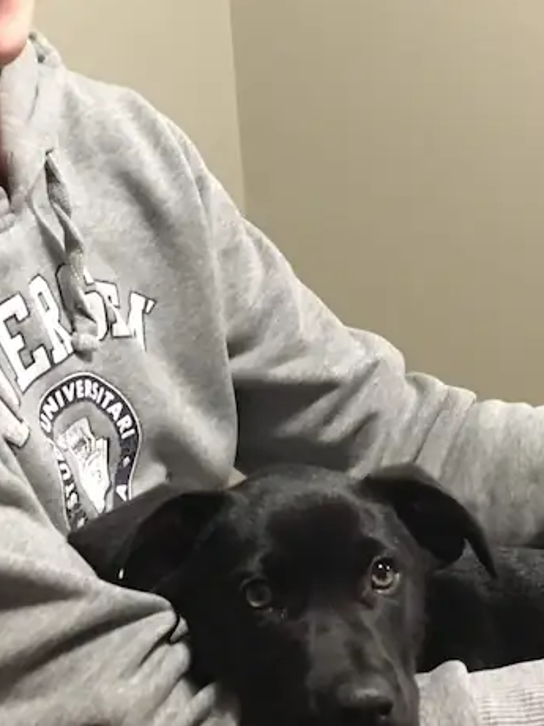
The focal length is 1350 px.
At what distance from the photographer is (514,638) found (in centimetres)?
113

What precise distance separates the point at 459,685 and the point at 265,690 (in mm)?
156

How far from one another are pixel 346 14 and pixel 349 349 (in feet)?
2.70

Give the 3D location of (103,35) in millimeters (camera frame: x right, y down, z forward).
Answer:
(-219, -426, 1749)

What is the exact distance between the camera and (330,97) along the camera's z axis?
194cm

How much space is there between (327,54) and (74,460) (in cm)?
112

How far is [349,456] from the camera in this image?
1.21m

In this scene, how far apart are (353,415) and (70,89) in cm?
37

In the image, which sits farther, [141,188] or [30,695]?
[141,188]

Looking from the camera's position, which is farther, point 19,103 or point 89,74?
point 89,74

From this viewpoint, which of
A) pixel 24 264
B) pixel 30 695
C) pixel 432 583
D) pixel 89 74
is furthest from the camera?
pixel 89 74

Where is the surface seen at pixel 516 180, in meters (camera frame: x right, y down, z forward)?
(0.33, -0.25, 1.84)

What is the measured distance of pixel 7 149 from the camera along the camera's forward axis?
994mm

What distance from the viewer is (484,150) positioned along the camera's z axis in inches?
72.7

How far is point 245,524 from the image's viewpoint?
1.01 metres

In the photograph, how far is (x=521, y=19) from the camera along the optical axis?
176cm

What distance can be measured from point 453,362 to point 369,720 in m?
1.24

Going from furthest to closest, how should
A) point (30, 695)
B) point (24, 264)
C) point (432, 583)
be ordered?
point (432, 583)
point (24, 264)
point (30, 695)

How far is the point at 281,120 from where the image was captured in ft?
6.56

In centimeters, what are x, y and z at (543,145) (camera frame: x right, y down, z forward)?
(36, -29, 180)

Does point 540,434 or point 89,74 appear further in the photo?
point 89,74

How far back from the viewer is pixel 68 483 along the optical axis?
94cm

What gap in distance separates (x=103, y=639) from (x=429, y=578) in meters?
0.44
